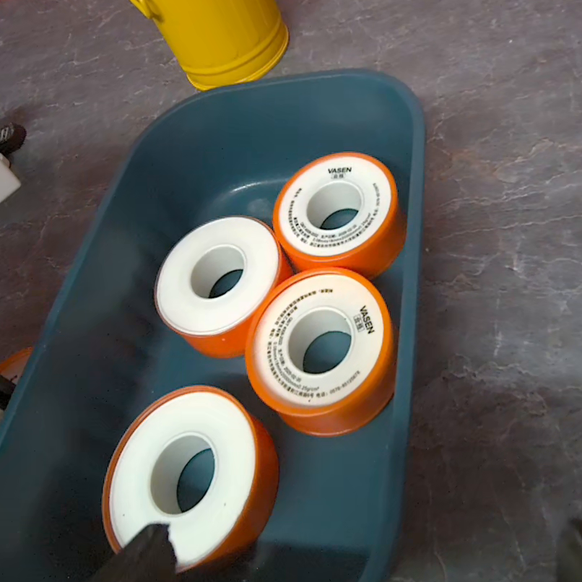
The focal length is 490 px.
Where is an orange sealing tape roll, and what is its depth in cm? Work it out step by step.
Pixel: (345, 186)
Edges: (335, 266), (346, 152)
Size in the image = sqrt((346 - 335)^2 + (266 - 152)^2) = 115 px
Real size: about 6.4 cm
Distance from the camera = focal length * real size / size in the image = 490 * 6.4 / 115 = 27.3 cm
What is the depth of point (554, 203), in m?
0.263
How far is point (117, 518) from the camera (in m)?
0.199
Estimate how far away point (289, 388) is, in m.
0.212
